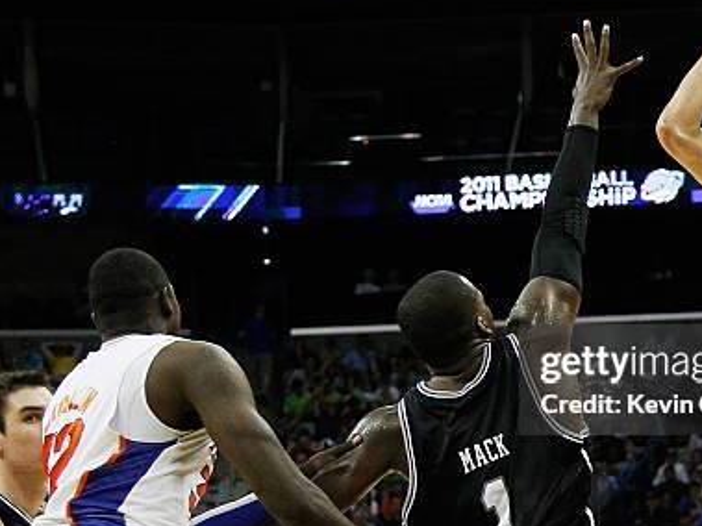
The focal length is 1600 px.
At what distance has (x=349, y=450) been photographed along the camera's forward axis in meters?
4.73

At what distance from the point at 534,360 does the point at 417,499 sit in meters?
0.53

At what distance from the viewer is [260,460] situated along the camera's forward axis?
4.09 metres

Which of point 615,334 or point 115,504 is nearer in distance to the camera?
point 115,504

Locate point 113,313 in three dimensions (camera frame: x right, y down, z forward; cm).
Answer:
(-66, 14, 451)

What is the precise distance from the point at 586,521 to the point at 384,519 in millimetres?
11869

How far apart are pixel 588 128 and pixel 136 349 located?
1686mm

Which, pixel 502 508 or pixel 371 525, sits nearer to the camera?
pixel 502 508

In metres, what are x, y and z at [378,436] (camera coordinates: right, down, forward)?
(0.08, 0.50, 4.63)

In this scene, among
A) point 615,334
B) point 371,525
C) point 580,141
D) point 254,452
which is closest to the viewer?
point 254,452

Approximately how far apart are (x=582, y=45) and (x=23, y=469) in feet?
8.27

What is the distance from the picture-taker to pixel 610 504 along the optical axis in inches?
659

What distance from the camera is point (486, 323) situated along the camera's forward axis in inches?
180

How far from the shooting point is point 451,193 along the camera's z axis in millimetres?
22270

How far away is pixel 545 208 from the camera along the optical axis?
5060mm

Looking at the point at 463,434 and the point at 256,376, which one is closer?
the point at 463,434

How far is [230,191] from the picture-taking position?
73.1ft

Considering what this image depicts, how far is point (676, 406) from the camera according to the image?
18.0m

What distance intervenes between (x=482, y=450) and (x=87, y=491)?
1.09 m

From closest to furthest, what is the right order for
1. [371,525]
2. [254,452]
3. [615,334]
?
[254,452] < [371,525] < [615,334]

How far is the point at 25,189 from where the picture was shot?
22.0 meters

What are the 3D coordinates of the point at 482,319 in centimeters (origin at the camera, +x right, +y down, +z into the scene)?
(37, 16, 455)

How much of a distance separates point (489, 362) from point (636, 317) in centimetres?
1743
